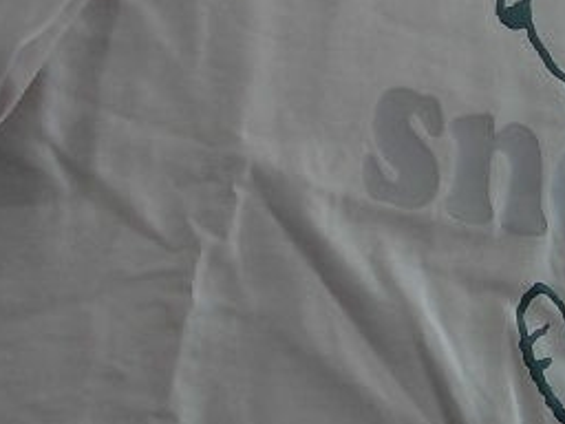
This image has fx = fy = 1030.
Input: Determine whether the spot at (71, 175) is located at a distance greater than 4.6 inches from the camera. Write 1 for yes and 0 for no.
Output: 1
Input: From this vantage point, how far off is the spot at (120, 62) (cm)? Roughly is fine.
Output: around 26 centimetres
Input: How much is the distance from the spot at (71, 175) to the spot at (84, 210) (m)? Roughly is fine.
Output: around 0.01 metres
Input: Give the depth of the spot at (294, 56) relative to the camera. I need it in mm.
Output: around 281 millimetres
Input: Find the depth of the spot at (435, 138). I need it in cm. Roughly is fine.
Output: around 30 centimetres
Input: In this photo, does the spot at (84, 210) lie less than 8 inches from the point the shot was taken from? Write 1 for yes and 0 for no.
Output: 0
